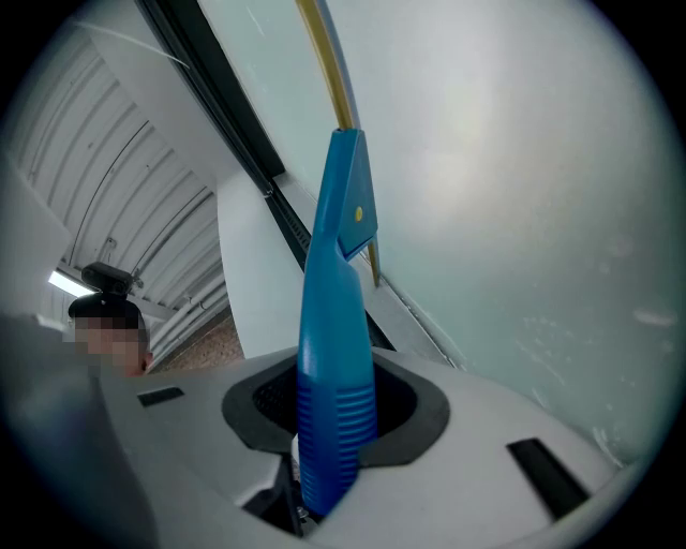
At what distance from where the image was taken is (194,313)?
1.45m

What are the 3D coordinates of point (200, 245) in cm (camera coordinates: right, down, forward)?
(-144.6, -27.1, 135.0)

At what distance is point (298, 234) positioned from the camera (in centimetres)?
36.8

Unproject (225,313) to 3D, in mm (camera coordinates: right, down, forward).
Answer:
(-1411, 513, 1696)

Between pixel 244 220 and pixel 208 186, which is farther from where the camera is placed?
pixel 208 186

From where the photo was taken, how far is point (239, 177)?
73.1 cm

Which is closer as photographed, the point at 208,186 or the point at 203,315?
the point at 208,186

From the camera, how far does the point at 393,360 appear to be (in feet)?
0.25

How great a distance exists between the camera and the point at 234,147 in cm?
31.5

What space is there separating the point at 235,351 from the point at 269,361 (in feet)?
6.52

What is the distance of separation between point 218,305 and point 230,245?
62.87 inches

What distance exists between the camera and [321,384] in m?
0.06

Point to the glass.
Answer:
[515,194]

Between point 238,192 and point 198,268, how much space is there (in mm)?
1464

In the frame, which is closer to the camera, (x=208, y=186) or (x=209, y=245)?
(x=208, y=186)

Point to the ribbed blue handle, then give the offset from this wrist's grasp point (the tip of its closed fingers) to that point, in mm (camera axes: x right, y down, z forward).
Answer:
(338,355), offset (5, -15, -38)

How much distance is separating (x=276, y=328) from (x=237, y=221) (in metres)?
0.46

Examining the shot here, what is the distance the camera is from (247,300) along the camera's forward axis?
0.39 metres

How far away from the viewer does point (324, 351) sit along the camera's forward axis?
0.07 meters
